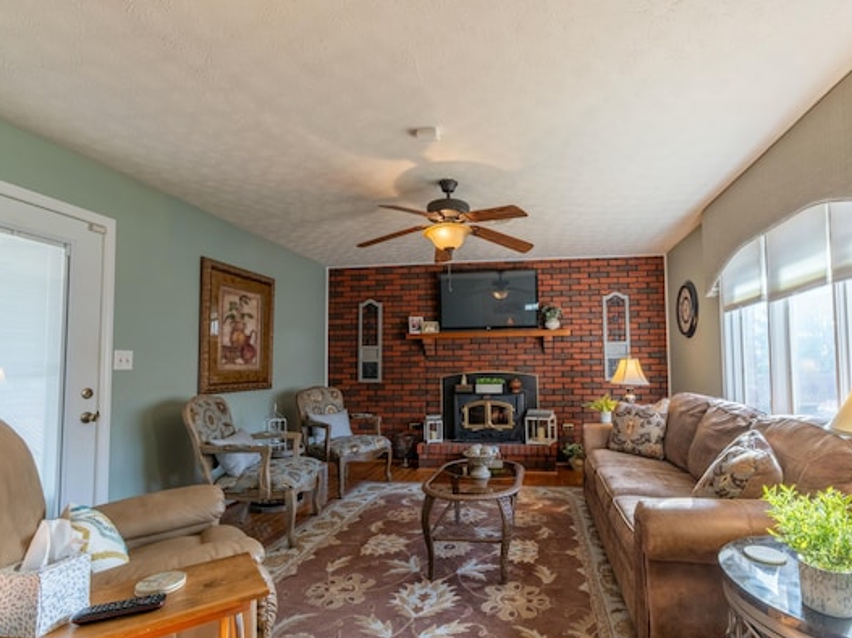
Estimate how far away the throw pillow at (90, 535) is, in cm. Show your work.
Endpoints: (79, 506), (114, 568)
Actual span ≈ 24.4 cm
Apparent span = √((114 - 79)² + (568 - 506)²) = 71 px
Focal length ≈ 420 px
Depth = focal length × actual span / apparent span = 420 × 24.4 / 71 = 144.3 cm
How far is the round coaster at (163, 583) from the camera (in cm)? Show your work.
Endpoints: (134, 587), (186, 580)
Actual span ≈ 14.1 cm
Apparent span = √((186 - 134)² + (587 - 580)²) = 52 px
Depth = focal length × actual span / apparent span = 420 × 14.1 / 52 = 113.9 cm
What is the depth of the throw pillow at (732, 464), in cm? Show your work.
Endpoints: (698, 480), (782, 480)
Actual span ≈ 35.8 cm
Apparent span = 782 - 698 = 84 px
Depth = focal length × actual span / apparent span = 420 × 35.8 / 84 = 179.0 cm
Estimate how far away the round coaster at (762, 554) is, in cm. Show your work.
Endpoints: (742, 550), (787, 560)
Actual span ≈ 14.9 cm
Apparent span = √((787 - 742)² + (560 - 550)²) = 46 px
Depth = focal length × actual span / apparent span = 420 × 14.9 / 46 = 136.0 cm
